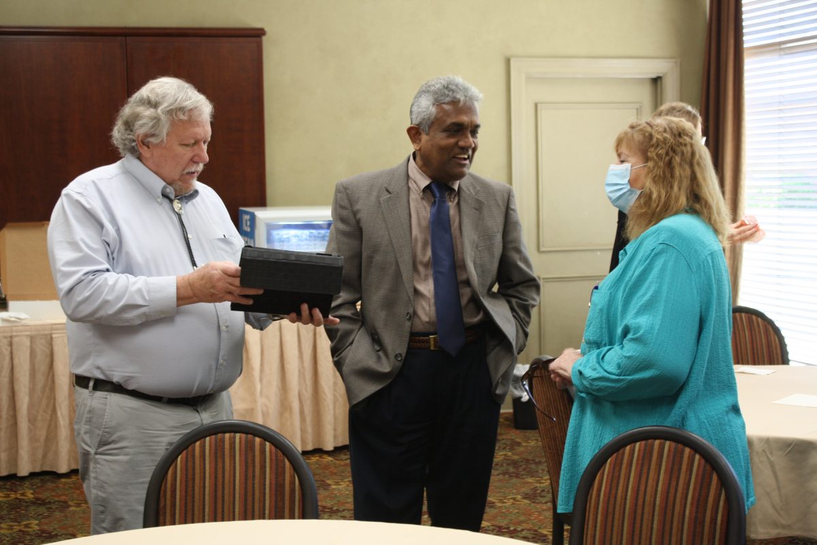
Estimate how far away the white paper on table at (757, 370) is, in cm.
324.8
